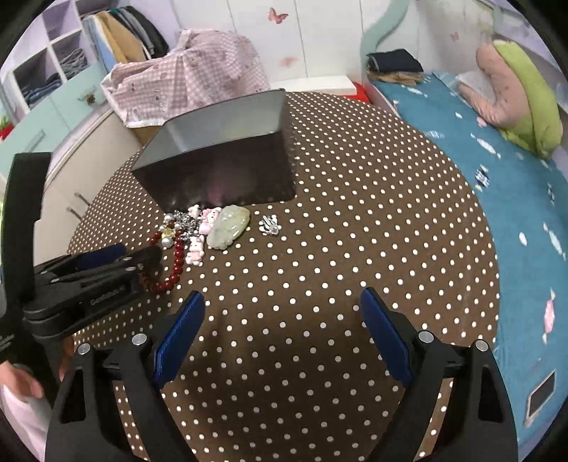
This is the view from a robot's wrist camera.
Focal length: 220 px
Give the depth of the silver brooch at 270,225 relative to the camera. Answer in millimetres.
I'd say 174 millimetres.
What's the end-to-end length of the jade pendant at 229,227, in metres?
close to 0.04 metres
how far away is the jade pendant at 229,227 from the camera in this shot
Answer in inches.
Somewhere near 7 inches.
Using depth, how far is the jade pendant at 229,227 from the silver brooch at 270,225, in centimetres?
Roughly 3 centimetres in a straight line.
